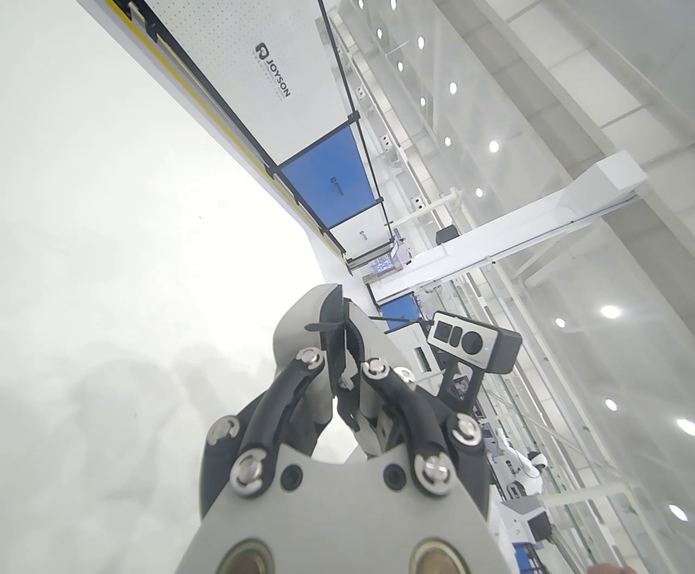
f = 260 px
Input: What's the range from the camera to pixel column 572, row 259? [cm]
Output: ~325.5 centimetres
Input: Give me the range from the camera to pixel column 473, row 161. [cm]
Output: ~406.1 centimetres
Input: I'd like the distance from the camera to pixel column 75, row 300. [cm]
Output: ~15.5 centimetres
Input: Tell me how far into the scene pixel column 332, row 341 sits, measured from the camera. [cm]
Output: ~11.2 centimetres
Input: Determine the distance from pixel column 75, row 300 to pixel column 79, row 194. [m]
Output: ~0.090 metres
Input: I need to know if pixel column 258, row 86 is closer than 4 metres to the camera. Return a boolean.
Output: true
